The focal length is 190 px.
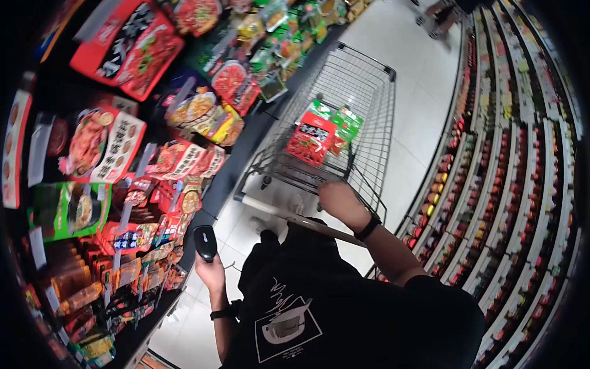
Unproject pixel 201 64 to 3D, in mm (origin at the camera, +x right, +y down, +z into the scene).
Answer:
(-287, -367, 456)

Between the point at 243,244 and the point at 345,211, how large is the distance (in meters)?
1.230

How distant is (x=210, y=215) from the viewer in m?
1.379

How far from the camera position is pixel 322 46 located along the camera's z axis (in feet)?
4.021

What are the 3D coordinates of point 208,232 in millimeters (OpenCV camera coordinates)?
(-245, 135, 497)

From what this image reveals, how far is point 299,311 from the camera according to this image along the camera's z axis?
0.259m

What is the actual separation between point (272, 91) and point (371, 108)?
24.30 inches

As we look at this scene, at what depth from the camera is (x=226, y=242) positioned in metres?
1.475

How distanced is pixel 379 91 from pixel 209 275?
3.844 feet

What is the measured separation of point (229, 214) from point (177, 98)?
3.820 feet

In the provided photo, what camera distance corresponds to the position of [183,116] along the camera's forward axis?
0.533 metres

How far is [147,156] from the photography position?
15.27 inches

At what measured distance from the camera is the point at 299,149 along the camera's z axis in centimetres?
104.6

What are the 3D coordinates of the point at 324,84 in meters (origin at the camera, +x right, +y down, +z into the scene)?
(0.178, -0.603, 1.047)

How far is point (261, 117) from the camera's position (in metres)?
1.370

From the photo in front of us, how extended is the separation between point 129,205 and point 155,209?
1.157 ft

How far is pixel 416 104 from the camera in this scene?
1608 mm
